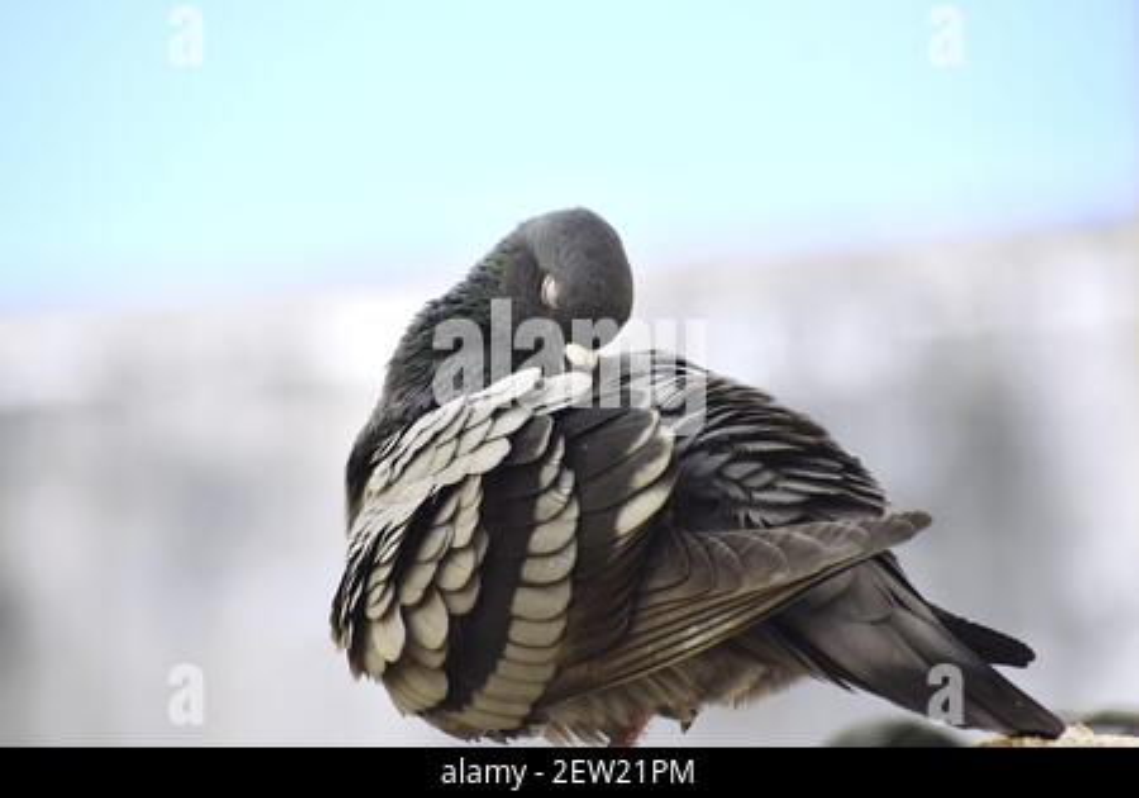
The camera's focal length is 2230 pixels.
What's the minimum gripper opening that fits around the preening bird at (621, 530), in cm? It measures about 14.2cm.
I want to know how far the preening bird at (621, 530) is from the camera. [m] 0.771m.
